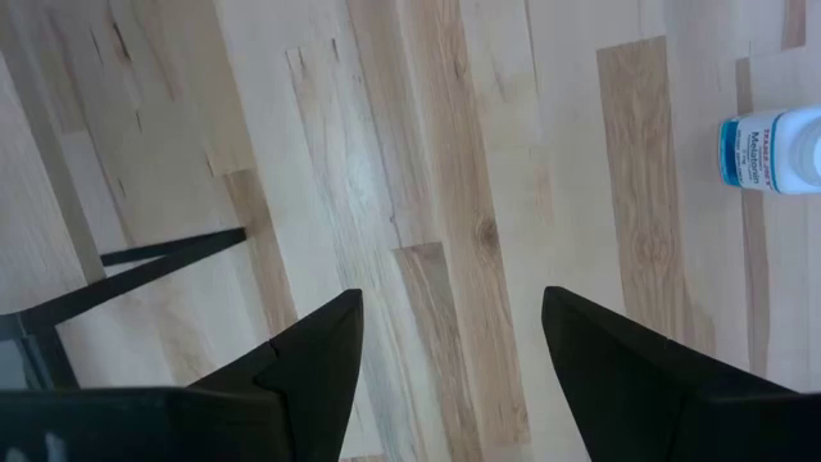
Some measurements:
Straight-line range from the fingertips to the white bottle: 25.4 cm.
